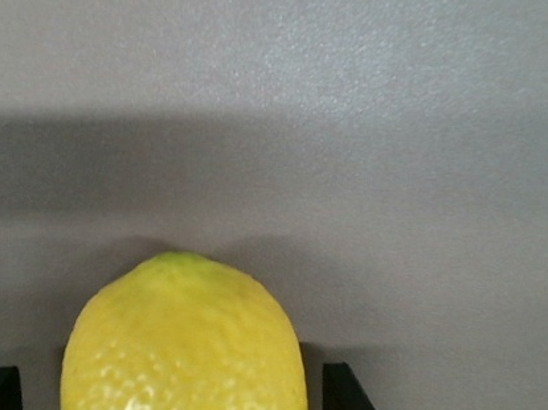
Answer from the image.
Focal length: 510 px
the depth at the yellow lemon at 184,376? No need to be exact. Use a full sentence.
The distance from the camera to the yellow lemon at 184,376 is 11 centimeters.
